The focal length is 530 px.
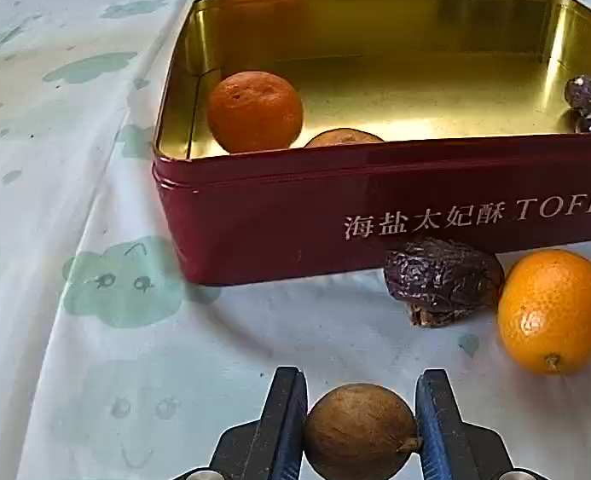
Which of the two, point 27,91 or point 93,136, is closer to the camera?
point 93,136

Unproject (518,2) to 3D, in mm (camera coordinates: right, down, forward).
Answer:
(137, -152, 285)

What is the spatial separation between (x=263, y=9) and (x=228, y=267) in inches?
6.99

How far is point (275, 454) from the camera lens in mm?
85

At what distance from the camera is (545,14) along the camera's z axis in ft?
0.950

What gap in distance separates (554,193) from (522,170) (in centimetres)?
1.9

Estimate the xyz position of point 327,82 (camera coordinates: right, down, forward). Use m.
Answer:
(0.017, -0.089, 0.286)

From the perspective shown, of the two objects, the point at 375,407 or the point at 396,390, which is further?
the point at 396,390

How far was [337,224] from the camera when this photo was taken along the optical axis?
0.549ft

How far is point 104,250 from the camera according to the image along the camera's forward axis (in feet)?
0.649

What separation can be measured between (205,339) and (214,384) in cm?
1.7

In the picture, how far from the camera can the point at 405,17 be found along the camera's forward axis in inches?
11.55

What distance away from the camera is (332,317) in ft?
0.552

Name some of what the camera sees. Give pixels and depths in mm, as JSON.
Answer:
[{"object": "tangerine", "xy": [256, 111], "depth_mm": 209}, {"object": "orange", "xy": [554, 311], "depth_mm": 129}, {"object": "small brown fruit", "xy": [361, 435], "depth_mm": 97}, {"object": "wrinkled date", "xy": [443, 281], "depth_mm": 145}, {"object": "red toffee tin", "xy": [442, 216], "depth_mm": 168}]

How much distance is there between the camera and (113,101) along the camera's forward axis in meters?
0.290

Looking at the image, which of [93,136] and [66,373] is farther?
[93,136]

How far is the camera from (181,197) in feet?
0.514

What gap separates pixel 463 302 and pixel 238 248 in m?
0.073
